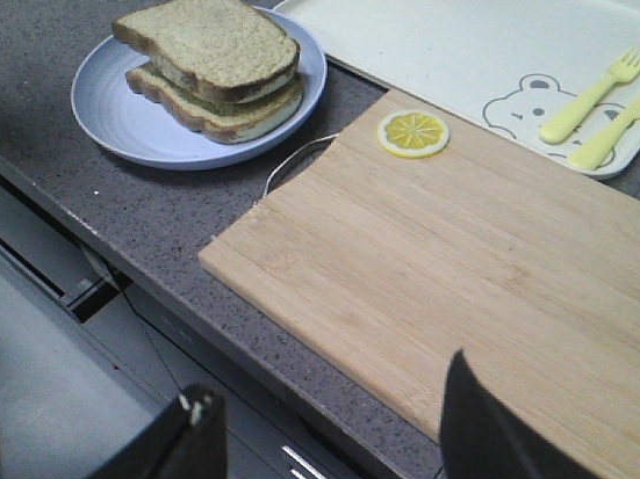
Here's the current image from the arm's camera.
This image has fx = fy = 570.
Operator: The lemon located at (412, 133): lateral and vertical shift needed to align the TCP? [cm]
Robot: right: 7.1 cm / up: 0.7 cm
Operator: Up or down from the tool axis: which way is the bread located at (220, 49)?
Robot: up
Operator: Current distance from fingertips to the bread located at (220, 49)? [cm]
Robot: 42.8 cm
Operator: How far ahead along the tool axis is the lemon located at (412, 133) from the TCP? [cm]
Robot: 37.7 cm
